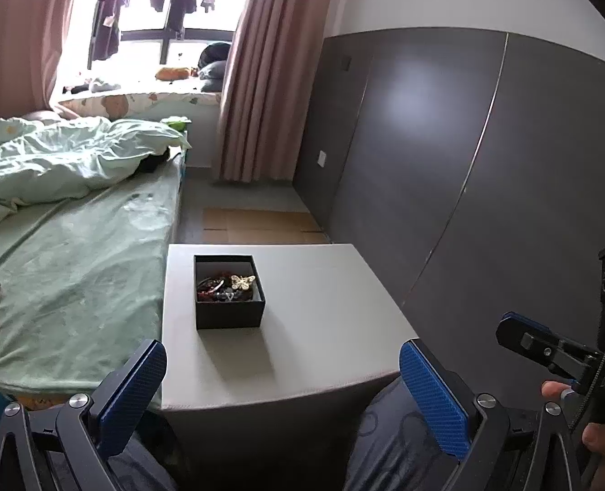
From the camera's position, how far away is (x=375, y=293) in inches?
21.45

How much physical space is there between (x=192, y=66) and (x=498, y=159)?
2.394 m

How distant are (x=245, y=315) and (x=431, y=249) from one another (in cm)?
69.3

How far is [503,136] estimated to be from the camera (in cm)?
57.0

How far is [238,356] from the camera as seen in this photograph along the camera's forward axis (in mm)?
361

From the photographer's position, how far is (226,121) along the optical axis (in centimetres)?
158.0

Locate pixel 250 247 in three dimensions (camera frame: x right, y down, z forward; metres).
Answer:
(-0.111, 0.005, 0.585)

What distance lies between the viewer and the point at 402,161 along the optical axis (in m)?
0.976

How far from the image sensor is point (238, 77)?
1.437 meters

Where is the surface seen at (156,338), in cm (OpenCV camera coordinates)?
(-21.1, 13.4, 34.9)

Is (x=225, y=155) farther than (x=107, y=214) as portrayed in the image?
Yes

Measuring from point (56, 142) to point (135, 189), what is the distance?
615mm

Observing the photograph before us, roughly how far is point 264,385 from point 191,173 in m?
1.788

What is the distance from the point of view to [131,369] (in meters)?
0.076

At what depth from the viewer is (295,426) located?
0.367 meters

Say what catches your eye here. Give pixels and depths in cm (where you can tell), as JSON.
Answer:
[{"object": "small black open box", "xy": [229, 309], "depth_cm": 37.6}, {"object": "green sheet", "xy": [43, 284], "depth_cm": 33.3}, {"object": "rumpled quilt", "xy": [30, 166]}, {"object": "grey low table", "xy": [315, 352], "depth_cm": 39.9}, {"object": "dark grey wardrobe", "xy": [461, 162], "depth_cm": 72.5}]

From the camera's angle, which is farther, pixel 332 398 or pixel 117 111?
pixel 117 111

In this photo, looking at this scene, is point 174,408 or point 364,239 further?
point 364,239
